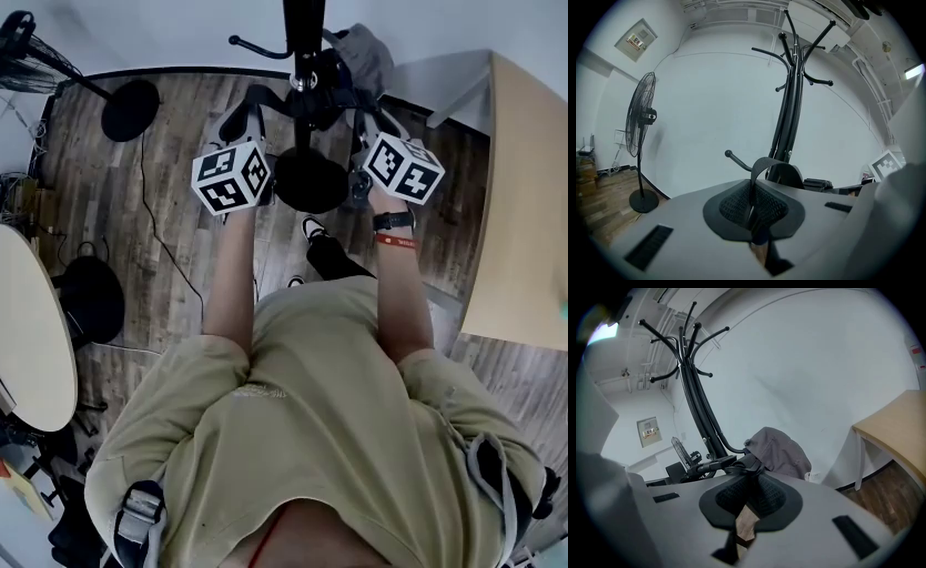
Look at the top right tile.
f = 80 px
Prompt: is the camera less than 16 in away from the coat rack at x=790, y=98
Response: Yes.

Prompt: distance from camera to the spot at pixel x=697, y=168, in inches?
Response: Approx. 29.1 in.

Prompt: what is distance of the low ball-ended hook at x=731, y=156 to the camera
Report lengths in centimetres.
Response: Approx. 21.9 cm.

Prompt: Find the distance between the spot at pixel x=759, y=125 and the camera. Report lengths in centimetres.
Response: Approx. 77.7 cm.

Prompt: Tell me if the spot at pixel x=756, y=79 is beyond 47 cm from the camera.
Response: Yes.

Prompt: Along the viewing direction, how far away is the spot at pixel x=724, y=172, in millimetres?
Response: Approx. 748 mm.

